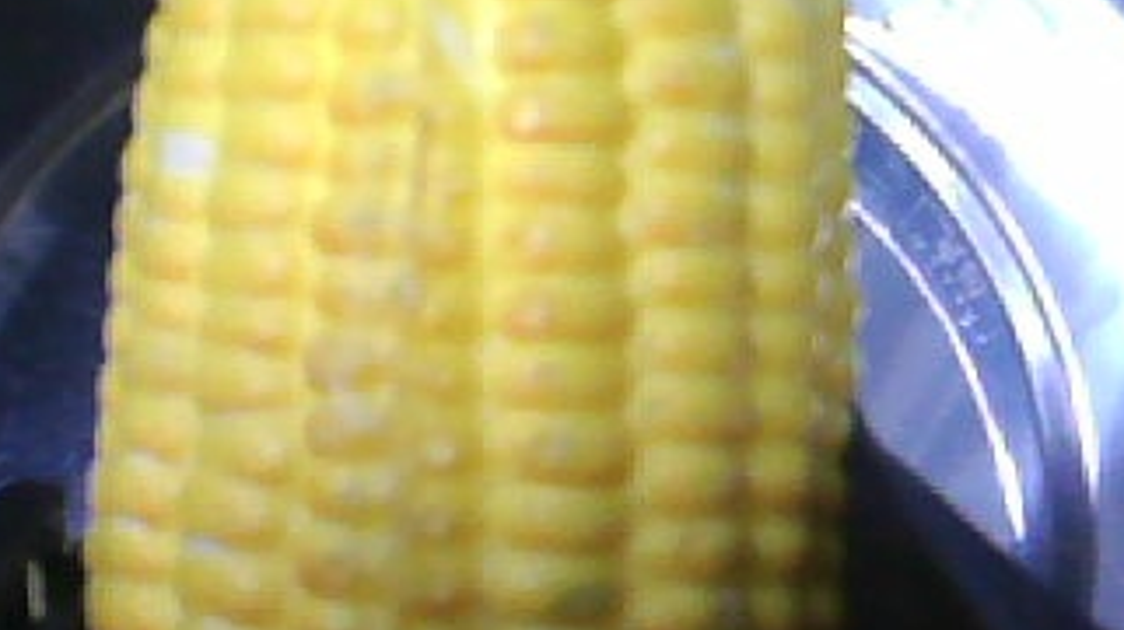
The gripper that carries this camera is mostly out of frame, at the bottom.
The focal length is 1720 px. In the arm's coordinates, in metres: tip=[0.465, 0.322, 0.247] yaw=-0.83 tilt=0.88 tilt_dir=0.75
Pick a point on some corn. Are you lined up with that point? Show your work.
Corn: pixel (481, 134)
Spot straight below the gripper: (460, 600)
Error right in the picture ≈ 0.002 m
Error up in the picture ≈ 0.014 m
Picture right, in the arm's axes = (cos(yaw), sin(yaw)) = (cos(-0.83), sin(-0.83)) = (0.675, -0.738)
Picture up, in the arm's axes = (-sin(yaw), cos(yaw)) = (0.738, 0.675)
Move = error right × picture right + error up × picture up = 0.002 × (0.675, -0.738) + 0.014 × (0.738, 0.675) = (0.012, 0.008) m
Target = tip + move = (0.465, 0.322) + (0.012, 0.008) = (0.477, 0.330) m
Length of the move = √(0.012² + 0.008²) = 0.014 m
Lined up (within 0.02 m)? 0.014 < 0.02, so yes
